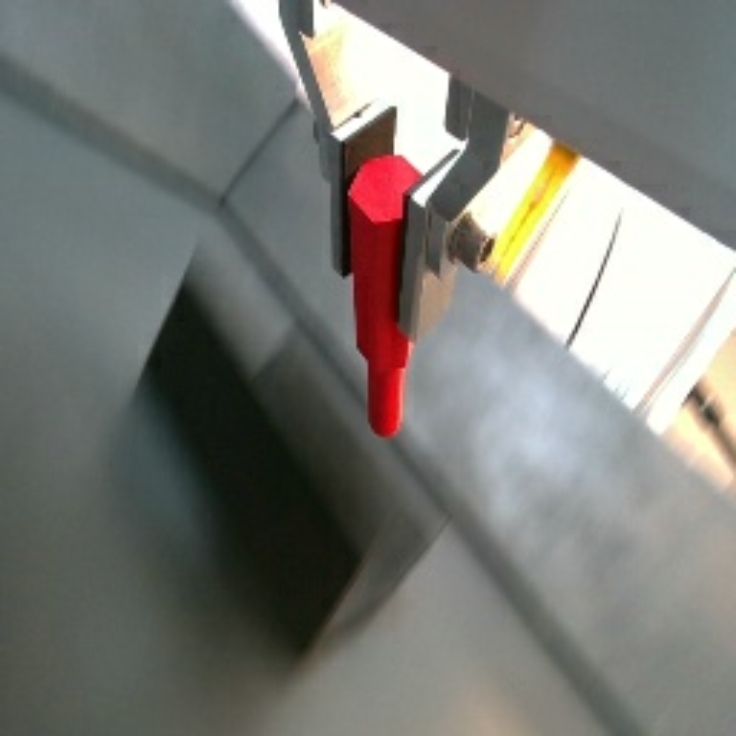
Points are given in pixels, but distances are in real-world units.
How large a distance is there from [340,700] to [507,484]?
25.7 cm

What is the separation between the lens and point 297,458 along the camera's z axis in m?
0.156

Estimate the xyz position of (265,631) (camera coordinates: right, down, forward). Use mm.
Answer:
(-31, 66, 151)

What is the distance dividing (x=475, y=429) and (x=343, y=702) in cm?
27.2

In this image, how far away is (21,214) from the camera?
22.4cm

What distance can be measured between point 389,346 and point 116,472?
3.90 inches

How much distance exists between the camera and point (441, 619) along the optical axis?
0.234 meters

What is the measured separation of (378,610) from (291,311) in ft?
0.916

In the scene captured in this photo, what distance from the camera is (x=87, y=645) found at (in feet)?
0.360

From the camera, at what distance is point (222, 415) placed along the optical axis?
176 millimetres

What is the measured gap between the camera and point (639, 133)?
61 mm

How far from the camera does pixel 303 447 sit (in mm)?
156

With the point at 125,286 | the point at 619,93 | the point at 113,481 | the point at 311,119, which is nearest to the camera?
the point at 619,93

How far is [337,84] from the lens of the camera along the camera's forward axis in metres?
0.121

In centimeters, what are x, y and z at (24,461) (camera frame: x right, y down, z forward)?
(-9.9, 2.0, 13.2)

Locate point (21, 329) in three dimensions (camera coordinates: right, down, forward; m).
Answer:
(-0.128, -0.012, 0.168)

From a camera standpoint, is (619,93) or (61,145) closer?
(619,93)

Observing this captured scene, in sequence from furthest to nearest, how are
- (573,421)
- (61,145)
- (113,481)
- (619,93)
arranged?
(573,421) > (61,145) > (113,481) > (619,93)

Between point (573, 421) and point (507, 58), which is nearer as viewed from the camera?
point (507, 58)

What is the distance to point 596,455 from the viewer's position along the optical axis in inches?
15.27

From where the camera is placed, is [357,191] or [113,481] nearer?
[357,191]

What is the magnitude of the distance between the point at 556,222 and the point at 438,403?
26.7cm

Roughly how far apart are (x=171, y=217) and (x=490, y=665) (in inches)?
13.72
